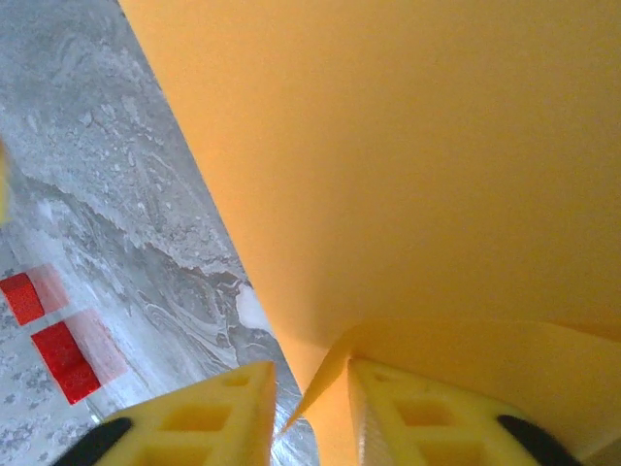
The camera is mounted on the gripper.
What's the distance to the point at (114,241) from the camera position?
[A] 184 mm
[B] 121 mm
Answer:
A
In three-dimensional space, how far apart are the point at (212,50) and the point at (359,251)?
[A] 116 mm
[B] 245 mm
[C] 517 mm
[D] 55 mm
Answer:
D
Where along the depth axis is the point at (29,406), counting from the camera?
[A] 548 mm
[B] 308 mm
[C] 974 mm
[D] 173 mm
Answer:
A
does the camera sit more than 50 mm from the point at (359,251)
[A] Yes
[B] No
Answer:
A
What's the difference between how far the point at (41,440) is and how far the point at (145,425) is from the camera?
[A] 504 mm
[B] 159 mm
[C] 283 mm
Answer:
A
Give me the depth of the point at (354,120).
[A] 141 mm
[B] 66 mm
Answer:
B
